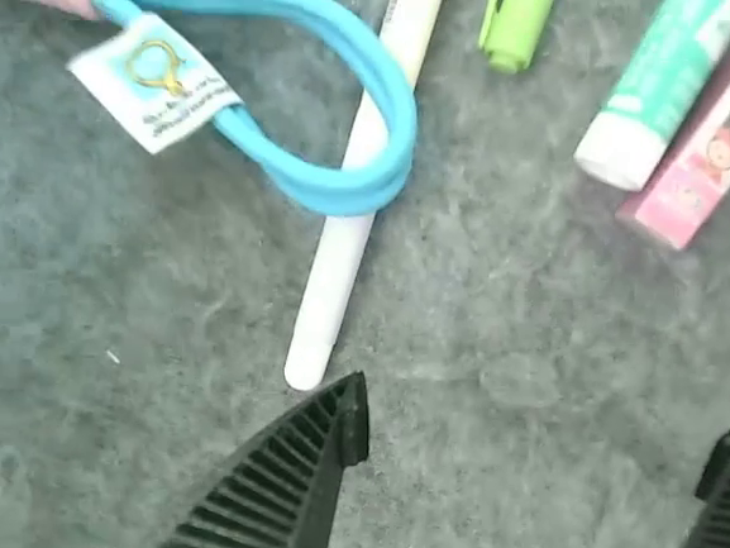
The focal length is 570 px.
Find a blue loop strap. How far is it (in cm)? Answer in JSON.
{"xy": [327, 190], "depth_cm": 14.2}
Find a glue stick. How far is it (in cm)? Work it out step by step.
Position in the image: (625, 142)
Endpoints: (630, 63), (693, 100)
Size in the image = √((693 − 630)² + (100 − 63)²) = 73 px
Physical size ≈ 1.8 cm
Distance = focal length × physical size / size in the image = 570 × 1.8 / 73 = 14.1 cm
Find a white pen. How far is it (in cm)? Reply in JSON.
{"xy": [409, 22], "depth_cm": 14.4}
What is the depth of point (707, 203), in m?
0.15
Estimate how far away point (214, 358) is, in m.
0.17
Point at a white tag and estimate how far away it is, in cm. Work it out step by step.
Position in the image: (153, 81)
Endpoints: (113, 38), (197, 128)
Size in the image = √((197 − 113)² + (128 − 38)²) = 123 px
Physical size ≈ 2.8 cm
Distance = focal length × physical size / size in the image = 570 × 2.8 / 123 = 13.0 cm
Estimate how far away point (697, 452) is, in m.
0.17
